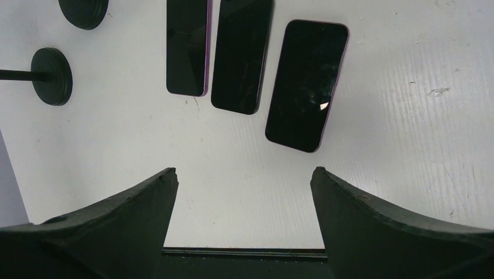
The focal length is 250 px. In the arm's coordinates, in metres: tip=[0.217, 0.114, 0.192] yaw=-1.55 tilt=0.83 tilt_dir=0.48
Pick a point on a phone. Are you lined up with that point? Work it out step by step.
Phone: at (246, 14)
Going straight down, the gripper lands at: (308, 136)
Gap right in the image ≈ -0.079 m
Gap up in the image ≈ 0.147 m
Image right, in the arm's axes = (cos(yaw), sin(yaw)) = (cos(-1.55), sin(-1.55)) = (0.021, -1.000)
Image up, in the arm's axes = (-sin(yaw), cos(yaw)) = (1.000, 0.021)
Move = gap right × image right + gap up × image up = -0.079 × (0.021, -1.000) + 0.147 × (1.000, 0.021) = (0.145, 0.082) m
Goal = tip + move = (0.217, 0.114) + (0.145, 0.082) = (0.362, 0.196) m
Length of the move = √(0.145² + 0.082²) = 0.167 m
Lined up (within 0.02 m)? 0.167 ≥ 0.02, so no
